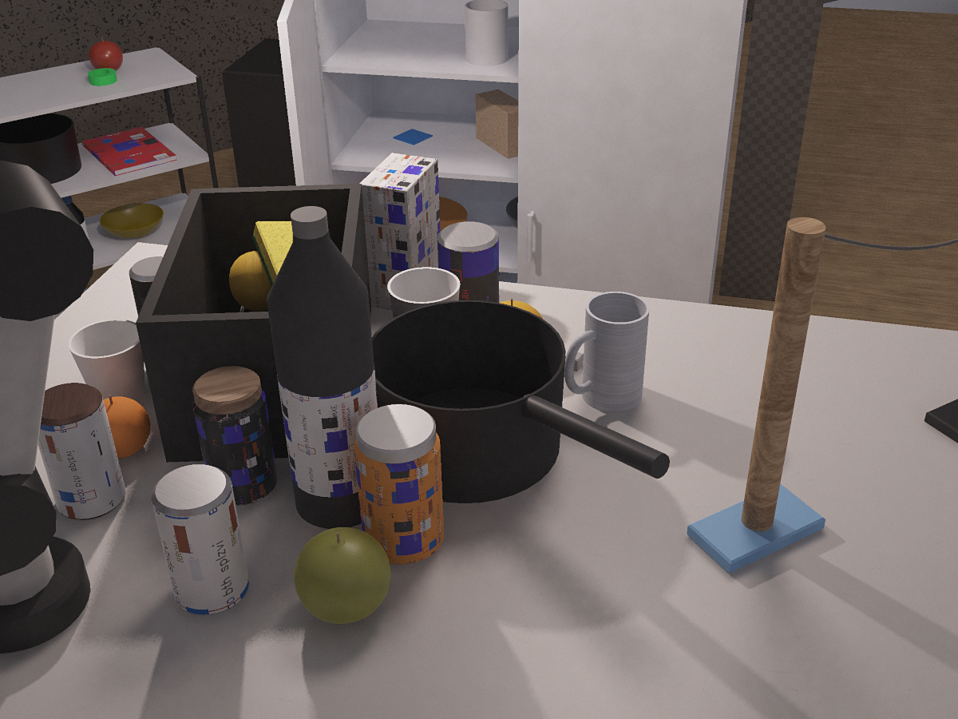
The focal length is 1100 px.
Give an estimate of the distance between the cup seen at column 113, row 367 and pixel column 248, row 179.
Approximately 5.9ft
Give an estimate of the distance between the can seen at column 471, row 259 and the pot seen at column 490, row 373.
Approximately 0.5ft
Give an estimate of the distance between pixel column 262, row 292 and pixel column 180, row 576.
Approximately 1.2ft
Give an estimate of the distance between pixel column 298, row 415 and pixel column 61, row 192.
Approximately 4.9ft
Give an estimate of the distance between pixel column 908, row 308 and pixel column 92, row 439.
Approximately 7.8ft
In this picture, how far from the camera is the can seen at column 471, row 259?
Approximately 4.3ft
Which is the far one, the pot seen at column 490, row 373 or pixel column 180, row 576?
The pot seen at column 490, row 373
Is the distance from the camera to pixel column 92, row 439 smaller than the distance from the camera to the cup seen at column 113, row 367? (Y/N)
Y
